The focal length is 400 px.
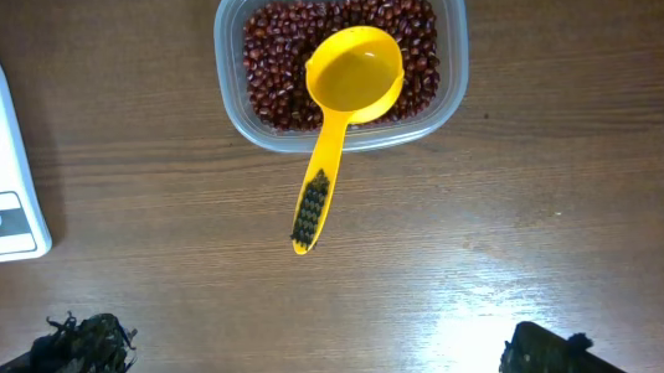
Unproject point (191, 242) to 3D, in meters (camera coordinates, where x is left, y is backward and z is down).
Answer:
(0.126, -0.356, 0.050)

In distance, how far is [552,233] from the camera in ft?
1.157

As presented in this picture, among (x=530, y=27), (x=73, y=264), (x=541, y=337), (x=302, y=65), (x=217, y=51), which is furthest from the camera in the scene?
(x=73, y=264)

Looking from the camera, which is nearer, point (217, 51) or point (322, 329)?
point (217, 51)

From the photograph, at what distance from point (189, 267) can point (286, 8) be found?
0.234 metres

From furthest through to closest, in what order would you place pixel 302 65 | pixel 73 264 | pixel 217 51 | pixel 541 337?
pixel 73 264
pixel 302 65
pixel 217 51
pixel 541 337

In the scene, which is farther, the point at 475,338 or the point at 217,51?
the point at 475,338

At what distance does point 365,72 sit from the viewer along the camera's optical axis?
273mm

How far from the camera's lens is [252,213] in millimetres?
351

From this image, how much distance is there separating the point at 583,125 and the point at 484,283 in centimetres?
15.6

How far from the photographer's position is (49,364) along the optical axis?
0.068m

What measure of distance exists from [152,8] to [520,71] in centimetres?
30.5

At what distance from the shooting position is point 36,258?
1.180 ft

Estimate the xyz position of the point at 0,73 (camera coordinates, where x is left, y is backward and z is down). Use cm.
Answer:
(27.1, -31.9, -9.2)

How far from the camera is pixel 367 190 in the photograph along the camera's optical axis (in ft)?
1.139

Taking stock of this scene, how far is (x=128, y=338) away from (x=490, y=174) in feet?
1.191

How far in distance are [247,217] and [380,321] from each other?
0.153 metres

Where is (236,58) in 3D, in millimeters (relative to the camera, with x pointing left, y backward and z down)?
(65, -270, -86)

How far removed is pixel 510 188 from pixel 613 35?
0.144 metres

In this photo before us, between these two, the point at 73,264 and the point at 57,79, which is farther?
the point at 73,264

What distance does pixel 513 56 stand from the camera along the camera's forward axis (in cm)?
33.0

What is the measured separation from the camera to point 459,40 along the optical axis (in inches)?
10.13

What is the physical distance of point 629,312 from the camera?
0.364 metres
